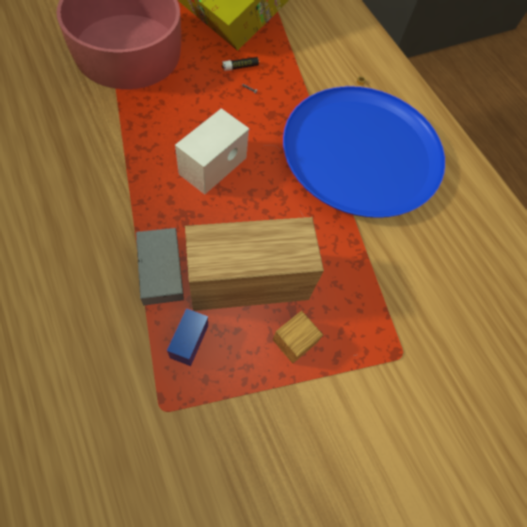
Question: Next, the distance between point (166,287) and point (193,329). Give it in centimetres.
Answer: 4.9

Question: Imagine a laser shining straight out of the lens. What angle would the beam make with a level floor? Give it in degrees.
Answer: 64

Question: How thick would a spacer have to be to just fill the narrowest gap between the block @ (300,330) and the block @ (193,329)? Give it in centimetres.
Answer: 5.9

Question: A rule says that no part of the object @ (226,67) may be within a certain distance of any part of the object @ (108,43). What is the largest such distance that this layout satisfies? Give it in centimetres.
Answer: 5.1

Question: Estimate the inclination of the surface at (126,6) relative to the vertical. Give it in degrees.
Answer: 6

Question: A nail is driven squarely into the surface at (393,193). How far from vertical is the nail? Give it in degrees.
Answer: 0

